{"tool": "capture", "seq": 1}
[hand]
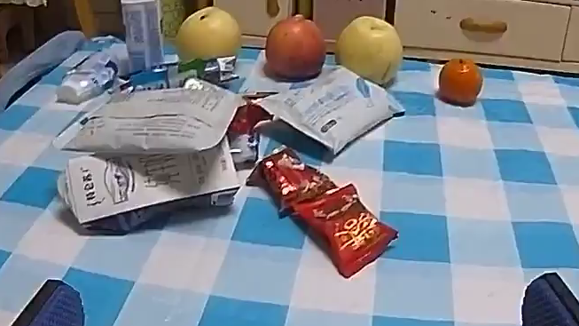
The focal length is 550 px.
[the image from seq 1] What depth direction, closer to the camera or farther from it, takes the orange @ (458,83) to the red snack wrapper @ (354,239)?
Closer.

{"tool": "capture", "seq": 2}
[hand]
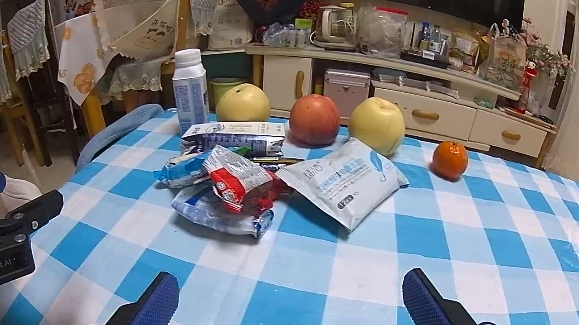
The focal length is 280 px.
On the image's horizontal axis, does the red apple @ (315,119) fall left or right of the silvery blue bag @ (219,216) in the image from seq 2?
Right.

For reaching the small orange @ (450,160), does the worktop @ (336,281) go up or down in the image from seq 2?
Up.

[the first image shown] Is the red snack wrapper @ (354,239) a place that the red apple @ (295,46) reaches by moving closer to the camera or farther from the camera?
Closer.

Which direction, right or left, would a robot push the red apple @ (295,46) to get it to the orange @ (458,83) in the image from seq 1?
Right.

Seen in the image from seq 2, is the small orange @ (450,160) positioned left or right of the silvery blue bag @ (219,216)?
Right.

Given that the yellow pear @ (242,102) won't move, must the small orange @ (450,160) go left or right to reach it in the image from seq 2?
Left.

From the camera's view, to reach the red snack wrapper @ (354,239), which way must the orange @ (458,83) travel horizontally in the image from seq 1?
Left.

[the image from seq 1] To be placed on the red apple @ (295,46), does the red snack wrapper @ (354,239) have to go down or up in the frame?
Up.

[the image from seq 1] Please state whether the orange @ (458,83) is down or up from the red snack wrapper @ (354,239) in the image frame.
Up.

